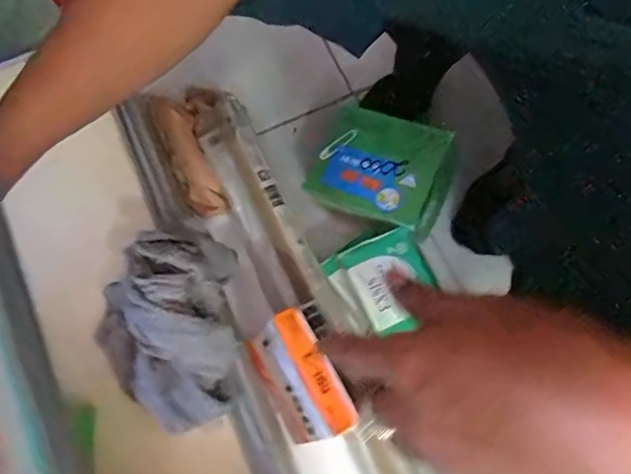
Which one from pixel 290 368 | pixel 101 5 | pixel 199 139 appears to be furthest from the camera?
pixel 199 139

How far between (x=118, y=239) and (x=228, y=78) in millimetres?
250

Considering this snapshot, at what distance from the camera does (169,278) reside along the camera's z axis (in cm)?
40.4

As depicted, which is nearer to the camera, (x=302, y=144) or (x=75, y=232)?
(x=75, y=232)

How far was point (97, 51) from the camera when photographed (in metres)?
0.323

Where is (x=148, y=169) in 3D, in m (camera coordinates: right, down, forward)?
(-0.154, -0.063, 0.463)

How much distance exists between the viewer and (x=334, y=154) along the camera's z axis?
527 mm

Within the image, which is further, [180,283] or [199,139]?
[199,139]

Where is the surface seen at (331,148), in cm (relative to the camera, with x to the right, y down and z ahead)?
(1.7, -9.4, 53.1)

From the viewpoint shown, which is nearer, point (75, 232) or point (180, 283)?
point (180, 283)

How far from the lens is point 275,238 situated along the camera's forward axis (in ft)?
1.690

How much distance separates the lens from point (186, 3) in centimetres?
32.2

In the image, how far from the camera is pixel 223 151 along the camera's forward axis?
1.850ft

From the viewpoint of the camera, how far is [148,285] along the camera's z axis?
400 mm

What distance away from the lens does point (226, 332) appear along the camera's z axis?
1.325 ft

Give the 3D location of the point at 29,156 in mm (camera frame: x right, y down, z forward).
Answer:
(-195, -55, 342)

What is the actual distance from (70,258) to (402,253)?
0.306 metres

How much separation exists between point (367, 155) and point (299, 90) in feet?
0.539

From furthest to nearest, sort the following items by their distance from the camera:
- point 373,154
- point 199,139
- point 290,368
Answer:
point 199,139
point 373,154
point 290,368

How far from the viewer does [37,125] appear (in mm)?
330

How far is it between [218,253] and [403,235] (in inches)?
7.09

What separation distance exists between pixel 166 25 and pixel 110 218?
20.8cm

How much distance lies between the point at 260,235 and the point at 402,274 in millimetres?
170
